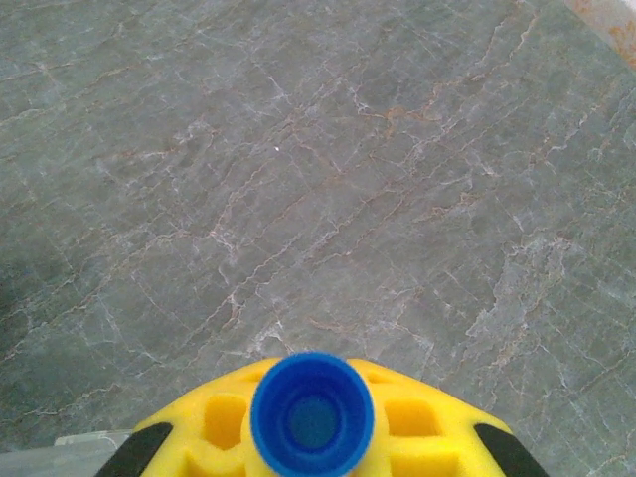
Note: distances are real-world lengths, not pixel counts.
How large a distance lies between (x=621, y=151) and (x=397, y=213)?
178mm

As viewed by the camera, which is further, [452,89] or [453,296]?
[452,89]

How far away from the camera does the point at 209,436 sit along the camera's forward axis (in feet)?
0.23

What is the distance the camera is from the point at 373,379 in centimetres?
8.2

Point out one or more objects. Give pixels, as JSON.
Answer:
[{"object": "blue-capped test tube", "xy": [311, 414]}]

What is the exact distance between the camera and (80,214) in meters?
0.25

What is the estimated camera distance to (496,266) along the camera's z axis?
9.59 inches

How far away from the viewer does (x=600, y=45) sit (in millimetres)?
325

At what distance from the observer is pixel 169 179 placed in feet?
0.86

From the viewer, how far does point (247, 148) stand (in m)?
0.27

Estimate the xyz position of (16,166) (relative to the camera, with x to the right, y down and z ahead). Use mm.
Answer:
(-207, -47, 261)

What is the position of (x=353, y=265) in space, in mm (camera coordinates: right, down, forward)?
(19, 19, 241)

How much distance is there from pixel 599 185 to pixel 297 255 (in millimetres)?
217

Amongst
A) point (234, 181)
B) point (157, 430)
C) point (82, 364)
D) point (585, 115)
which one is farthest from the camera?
point (585, 115)

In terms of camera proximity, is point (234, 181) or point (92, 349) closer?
point (92, 349)

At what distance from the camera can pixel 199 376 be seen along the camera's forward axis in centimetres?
21.3

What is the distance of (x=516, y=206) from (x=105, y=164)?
0.28m

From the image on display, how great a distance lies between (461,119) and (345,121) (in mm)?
87
